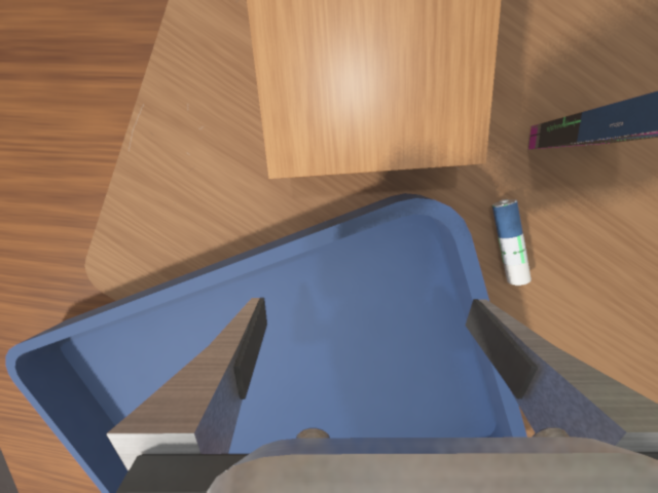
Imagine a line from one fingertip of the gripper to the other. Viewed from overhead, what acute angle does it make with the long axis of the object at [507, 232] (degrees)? 70 degrees.
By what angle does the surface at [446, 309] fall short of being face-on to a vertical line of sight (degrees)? 0 degrees.
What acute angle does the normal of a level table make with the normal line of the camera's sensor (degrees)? 17 degrees.
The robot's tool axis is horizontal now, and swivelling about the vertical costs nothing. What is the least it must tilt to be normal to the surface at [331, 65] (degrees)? 90 degrees.
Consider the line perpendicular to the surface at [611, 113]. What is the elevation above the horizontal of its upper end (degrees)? 0 degrees.
